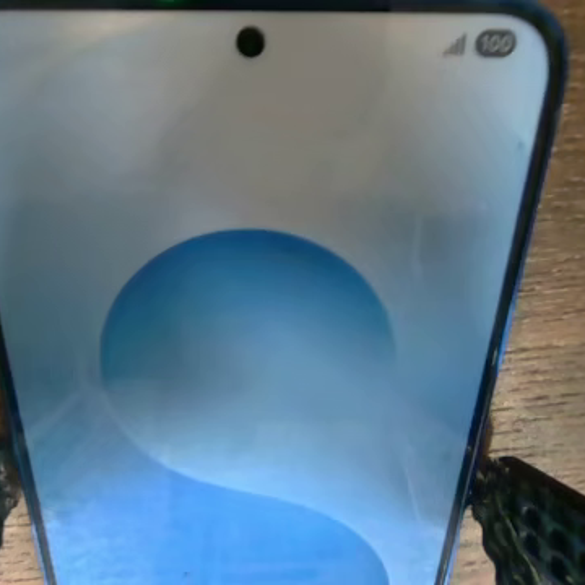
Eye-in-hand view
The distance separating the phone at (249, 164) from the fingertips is 57 mm.
